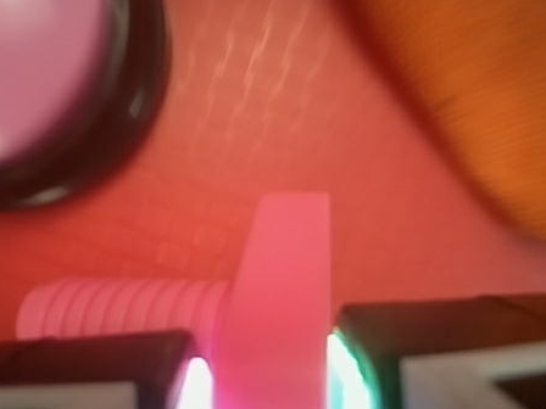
Operator: How far does the camera sit from the point at (417,48)? Give it in m. Number only.
Robot: 0.105
Operator: Give me the range from the camera to the point at (478,139). Give it in m. Number only.
Robot: 0.111
Operator: is the point at (87,169) closer than 0.056 m to the camera
Answer yes or no.
Robot: No
Operator: What's the camera depth reading for the point at (406,74)? Give it in m. Number only.
Robot: 0.109
Operator: Check whether the distance from the camera to the point at (155,153) is below 0.2 m. Answer yes or no.
Robot: Yes
Operator: depth of the point at (61,212)
Give it in m. Number only.
Robot: 0.110
Operator: How far does the camera sit from the point at (490,63)? Give it in m. Number only.
Robot: 0.105
Operator: Can you measure the point at (490,63) to the point at (87,169)? Give it in m. Number only.
Robot: 0.109
